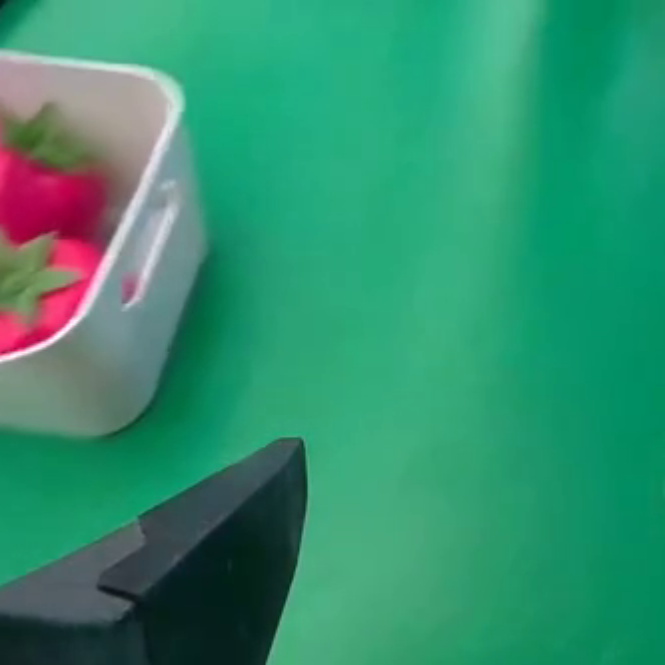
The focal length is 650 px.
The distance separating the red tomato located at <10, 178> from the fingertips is 9.7 inches.
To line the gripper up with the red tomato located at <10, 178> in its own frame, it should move 7.0 inches left and 1.5 inches up.
